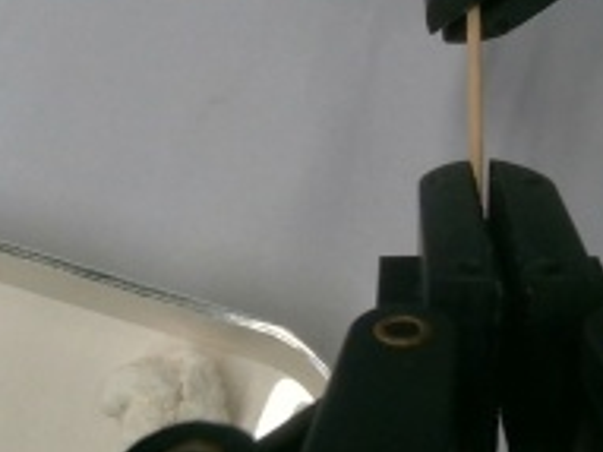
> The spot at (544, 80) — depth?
15.8 cm
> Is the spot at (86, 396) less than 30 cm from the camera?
yes
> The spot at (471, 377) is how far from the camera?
7.7 cm
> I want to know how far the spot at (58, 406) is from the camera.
16.5 cm
